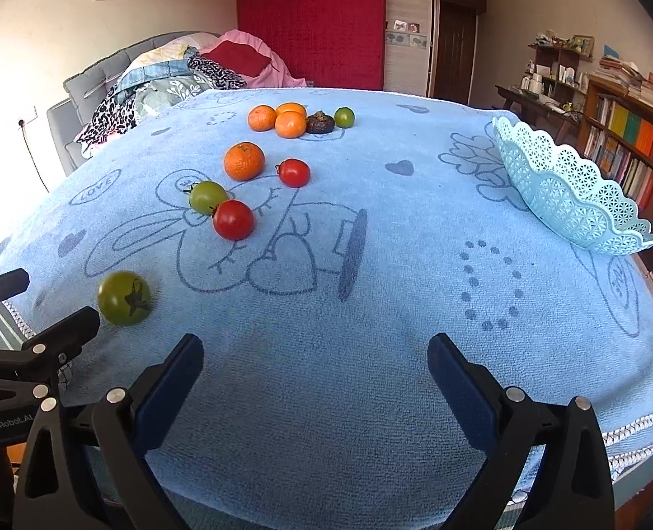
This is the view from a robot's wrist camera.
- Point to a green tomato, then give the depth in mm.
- [124, 297], 123 millimeters
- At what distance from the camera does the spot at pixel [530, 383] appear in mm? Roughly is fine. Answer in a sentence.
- In camera coordinates, the spot at pixel [530, 383] has a depth of 110 millimeters.
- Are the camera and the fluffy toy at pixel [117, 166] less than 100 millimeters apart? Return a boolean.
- I can't answer that: there isn't a fluffy toy in the photo.
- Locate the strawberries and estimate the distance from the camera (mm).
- This photo doesn't show any strawberries.
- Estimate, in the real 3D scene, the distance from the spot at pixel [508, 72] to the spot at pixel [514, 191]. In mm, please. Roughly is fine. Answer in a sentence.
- Going straight from the spot at pixel [508, 72] to the spot at pixel [514, 191] covers 4006 millimeters.
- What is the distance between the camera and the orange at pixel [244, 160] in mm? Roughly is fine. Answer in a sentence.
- As far as I can tell, the orange at pixel [244, 160] is 231 millimeters from the camera.
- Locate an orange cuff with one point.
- No orange cuff in view, so I can't say.
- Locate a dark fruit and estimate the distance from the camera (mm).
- [320, 123], 321 millimeters
